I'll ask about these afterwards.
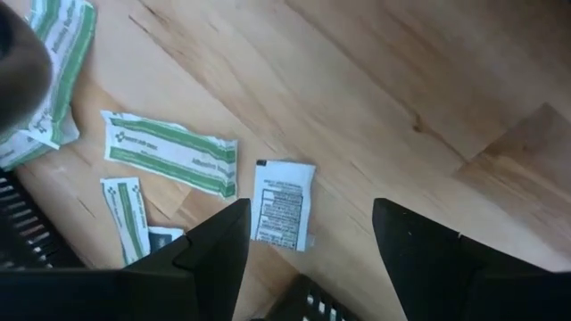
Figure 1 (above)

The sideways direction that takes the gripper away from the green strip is right.
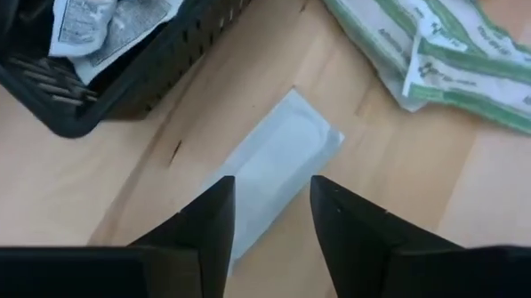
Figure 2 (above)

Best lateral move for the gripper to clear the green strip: left.
